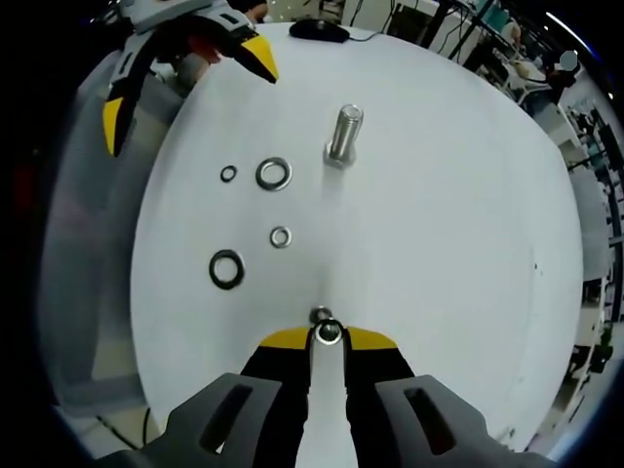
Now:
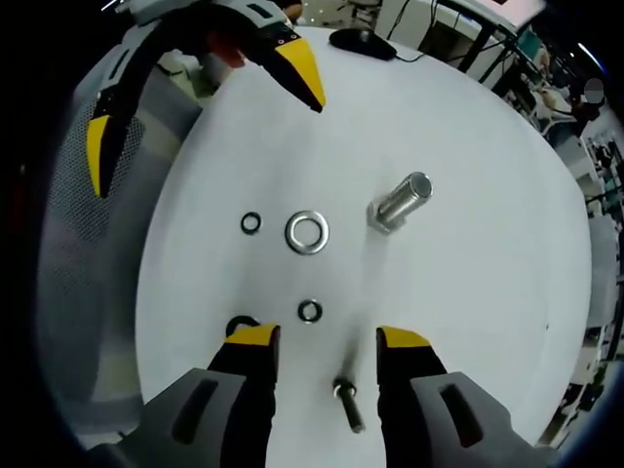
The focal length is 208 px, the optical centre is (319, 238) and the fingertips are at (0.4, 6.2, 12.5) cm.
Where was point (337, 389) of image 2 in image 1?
[319, 328]
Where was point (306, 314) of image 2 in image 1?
[276, 239]
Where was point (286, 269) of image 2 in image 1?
[258, 204]
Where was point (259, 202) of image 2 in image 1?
[235, 157]
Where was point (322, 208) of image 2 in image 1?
[285, 154]
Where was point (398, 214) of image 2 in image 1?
[345, 146]
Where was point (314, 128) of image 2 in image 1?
[277, 98]
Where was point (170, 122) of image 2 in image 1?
[157, 114]
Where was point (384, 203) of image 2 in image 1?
[333, 140]
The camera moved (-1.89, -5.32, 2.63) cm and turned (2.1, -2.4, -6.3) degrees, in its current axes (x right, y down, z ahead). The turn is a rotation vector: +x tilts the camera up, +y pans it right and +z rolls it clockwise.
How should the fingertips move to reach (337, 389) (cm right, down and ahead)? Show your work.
In image 1: (319, 328)
Lens distortion: too large to triangulate
Estimated depth ≈ 13.4 cm
Right of the camera ≈ 1.5 cm
Down from the camera ≈ 12.2 cm
From the fingertips = (right, down, depth) - fingertips = (1.5, 12.2, 13.4) - (0.4, 6.2, 12.5) = (1.1, 6.0, 0.9) cm
Between the fingers? no
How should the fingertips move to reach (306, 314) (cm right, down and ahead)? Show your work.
In image 1: (276, 239)
Lens distortion: too large to triangulate
Estimated depth ≈ 15.1 cm
Right of the camera ≈ -1.0 cm
Down from the camera ≈ 5.9 cm
From the fingertips = (right, down, depth) - fingertips = (-1.0, 5.9, 15.1) - (0.4, 6.2, 12.5) = (-1.4, -0.3, 2.6) cm
Between the fingers? no
